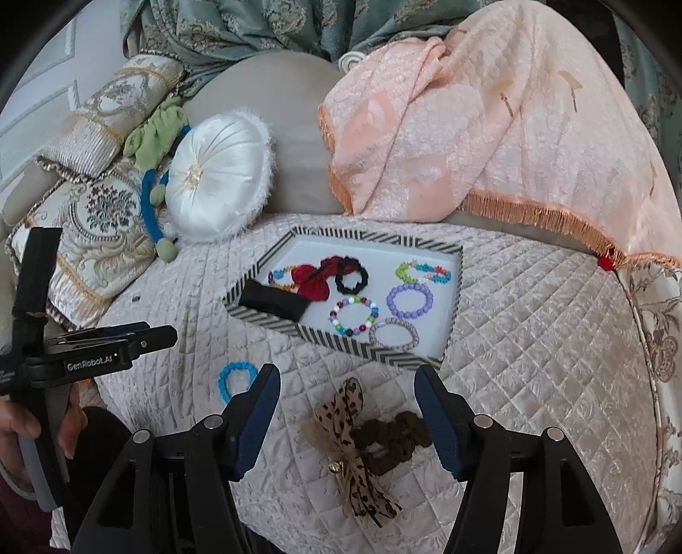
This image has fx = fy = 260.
Looking at this photo, what's the depth of the black box @ x=273, y=303?
a. 36.2 centimetres
b. 59.6 centimetres
a.
How do the leopard bow @ x=356, y=451 and the striped tray @ x=341, y=340 compare, which is closer to the camera?
a. the striped tray
b. the leopard bow
b.
For this photo, is the brown scrunchie @ x=394, y=439 or the black scrunchie @ x=352, y=277 closer to the camera?
a. the brown scrunchie
b. the black scrunchie
a.
Please determine whether the red bow @ x=313, y=277 is closer to the camera than the spot at pixel x=410, y=176.
a. Yes
b. No
a.
